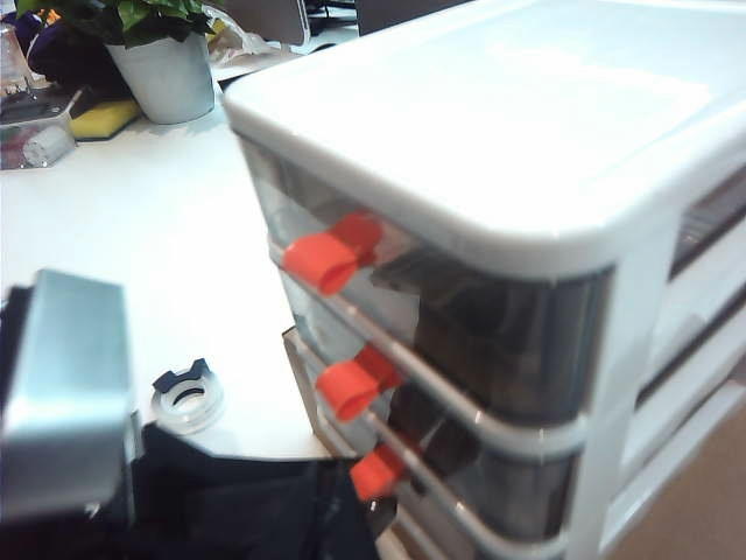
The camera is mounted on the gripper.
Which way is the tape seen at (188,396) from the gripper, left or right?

Left

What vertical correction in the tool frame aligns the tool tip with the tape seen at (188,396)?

Down 0.202 m

